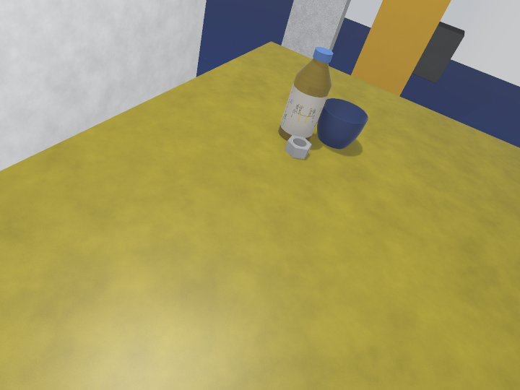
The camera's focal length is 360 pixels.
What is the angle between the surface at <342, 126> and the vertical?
2 degrees
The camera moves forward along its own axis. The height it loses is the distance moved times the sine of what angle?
40 degrees
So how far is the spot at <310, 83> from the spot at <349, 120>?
6 inches
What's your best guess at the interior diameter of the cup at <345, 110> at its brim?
3 inches
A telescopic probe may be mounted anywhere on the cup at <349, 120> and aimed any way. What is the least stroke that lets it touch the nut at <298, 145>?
2 inches
